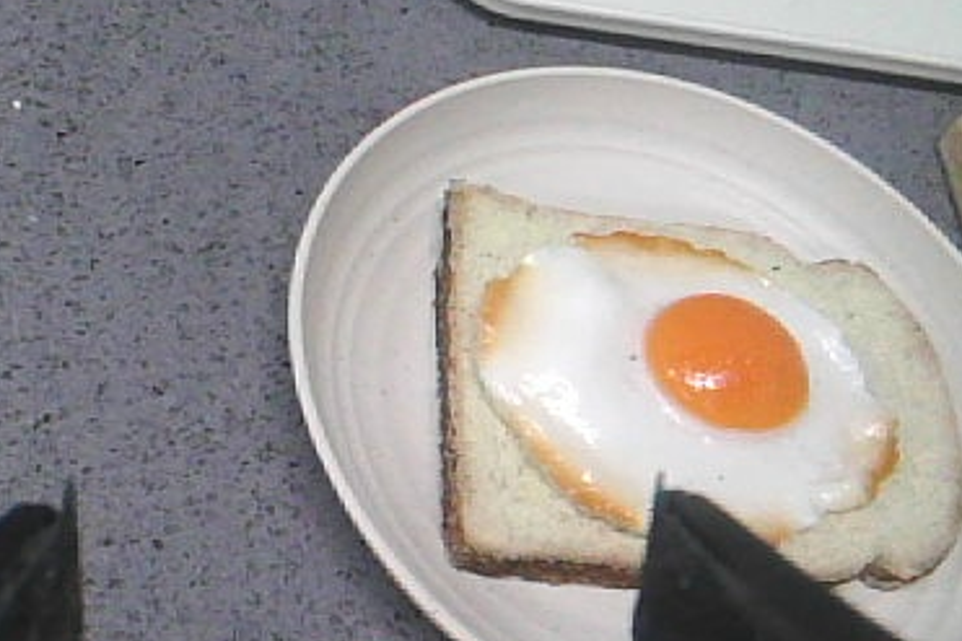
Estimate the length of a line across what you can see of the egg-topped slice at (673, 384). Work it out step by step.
True size ≈ 10.5 cm
Endpoints: (479, 369), (877, 400)
Size in pixels = sqrt((877 - 479)^2 + (400 - 369)^2) = 399 px
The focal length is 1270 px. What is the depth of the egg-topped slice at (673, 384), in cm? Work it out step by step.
Depth = focal length * true size / size in pixels = 1270 * 10.5 / 399 = 33.4 cm
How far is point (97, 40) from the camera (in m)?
0.373
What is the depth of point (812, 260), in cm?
36.5
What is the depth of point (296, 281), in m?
0.304
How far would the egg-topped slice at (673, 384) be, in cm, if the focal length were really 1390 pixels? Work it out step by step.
Depth = focal length * true size / size in pixels = 1390 * 10.5 / 399 = 36.6 cm
